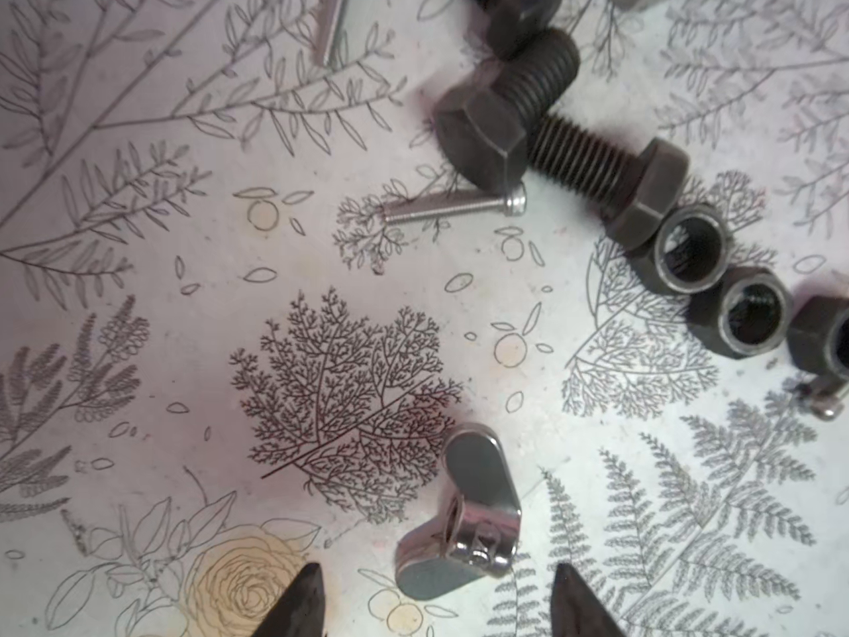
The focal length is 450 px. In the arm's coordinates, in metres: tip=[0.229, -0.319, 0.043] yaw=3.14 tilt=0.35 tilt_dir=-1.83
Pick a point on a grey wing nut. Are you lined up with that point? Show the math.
Grey wing nut: pixel (458, 520)
Spot straight below the gripper: (435, 505)
Gap right in the picture ≈ 0.006 m
Gap up in the picture ≈ 0.000 m
Picture right, in the arm's axes = (cos(yaw), sin(yaw)) = (cos(3.14), sin(3.14)) = (-1.000, 0.002)
Picture up, in the arm's axes = (-sin(yaw), cos(yaw)) = (-0.002, -1.000)
Move = gap right * picture right + gap up * picture up = 0.006 * (-1.000, 0.002) + 0.000 * (-0.002, -1.000) = (-0.006, 0.000) m
Target = tip + move = (0.229, -0.319) + (-0.006, 0.000) = (0.223, -0.319) m
Length of the move = sqrt((-0.006)^2 + 0.000^2) = 0.006 m
Lined up (within 0.02 m)? 0.006 < 0.02, so yes
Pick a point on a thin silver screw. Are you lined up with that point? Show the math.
Thin silver screw: pixel (455, 205)
Spot straight below the gripper: (435, 505)
Gap right in the picture ≈ 0.006 m
Gap up in the picture ≈ 0.076 m
Picture right, in the arm's axes = (cos(yaw), sin(yaw)) = (cos(3.14), sin(3.14)) = (-1.000, 0.002)
Picture up, in the arm's axes = (-sin(yaw), cos(yaw)) = (-0.002, -1.000)
Move = gap right * picture right + gap up * picture up = 0.006 * (-1.000, 0.002) + 0.076 * (-0.002, -1.000) = (-0.006, -0.076) m
Target = tip + move = (0.229, -0.319) + (-0.006, -0.076) = (0.223, -0.395) m
Length of the move = sqrt((-0.006)^2 + (-0.076)^2) = 0.076 m
Lined up (within 0.02 m)? 0.076 >= 0.02, so no
